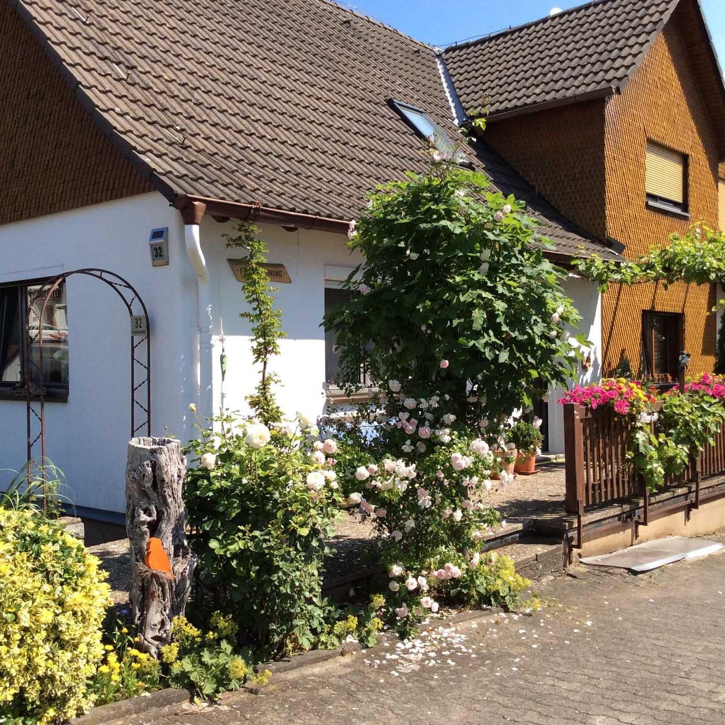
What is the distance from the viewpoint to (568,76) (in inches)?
523

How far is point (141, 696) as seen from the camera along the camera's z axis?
404 centimetres

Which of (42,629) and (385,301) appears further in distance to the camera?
(385,301)

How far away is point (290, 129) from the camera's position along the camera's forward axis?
972cm

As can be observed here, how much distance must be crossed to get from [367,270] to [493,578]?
250 centimetres

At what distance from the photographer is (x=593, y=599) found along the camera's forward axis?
6.41m

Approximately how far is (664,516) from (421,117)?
7.20m

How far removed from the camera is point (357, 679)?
4.62 m

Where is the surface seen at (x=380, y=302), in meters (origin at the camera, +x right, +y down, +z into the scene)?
(0.13, -0.44, 6.01)

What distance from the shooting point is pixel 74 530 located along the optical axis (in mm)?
5109

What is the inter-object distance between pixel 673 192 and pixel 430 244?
10286 mm

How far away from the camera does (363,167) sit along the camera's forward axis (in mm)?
10039

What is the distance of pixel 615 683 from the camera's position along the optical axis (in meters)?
4.73

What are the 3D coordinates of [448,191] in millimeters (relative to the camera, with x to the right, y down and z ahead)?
(622, -1229, 5867)

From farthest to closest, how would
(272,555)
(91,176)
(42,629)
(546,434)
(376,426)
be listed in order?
(546,434) → (91,176) → (376,426) → (272,555) → (42,629)

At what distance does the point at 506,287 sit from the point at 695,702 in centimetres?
289

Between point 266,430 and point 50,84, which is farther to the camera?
point 50,84

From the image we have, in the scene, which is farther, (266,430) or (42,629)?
(266,430)

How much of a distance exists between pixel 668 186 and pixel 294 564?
1220cm

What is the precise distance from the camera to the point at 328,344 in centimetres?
917

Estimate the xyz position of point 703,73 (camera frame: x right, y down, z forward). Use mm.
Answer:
(6291, -5322, 15031)

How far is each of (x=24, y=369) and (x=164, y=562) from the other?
5.91 m

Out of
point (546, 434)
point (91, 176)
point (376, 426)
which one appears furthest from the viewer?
point (546, 434)
